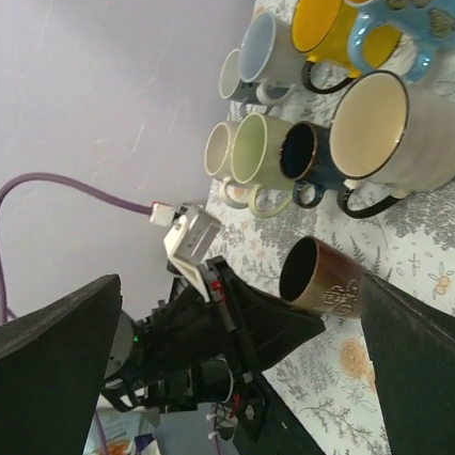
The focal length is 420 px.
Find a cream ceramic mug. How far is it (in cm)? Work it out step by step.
Pixel: (248, 142)
Opposite edges: (251, 211), (275, 118)
Apparent size = √((275 - 251)² + (211 - 118)²) = 96 px
True size ≈ 11.3 cm
Depth = focal length × true size / apparent size = 420 × 11.3 / 96 = 49.4 cm
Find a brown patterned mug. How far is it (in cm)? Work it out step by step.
Pixel: (319, 277)
Opposite edges: (316, 312), (332, 247)
Apparent size = √((332 - 316)² + (312 - 247)²) = 67 px
True size ≈ 6.3 cm
Depth = focal length × true size / apparent size = 420 × 6.3 / 67 = 39.5 cm
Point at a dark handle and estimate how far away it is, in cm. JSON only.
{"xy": [308, 68], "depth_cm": 43.8}
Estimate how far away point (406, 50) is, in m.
0.423
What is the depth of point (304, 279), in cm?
40.9
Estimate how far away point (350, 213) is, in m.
0.374
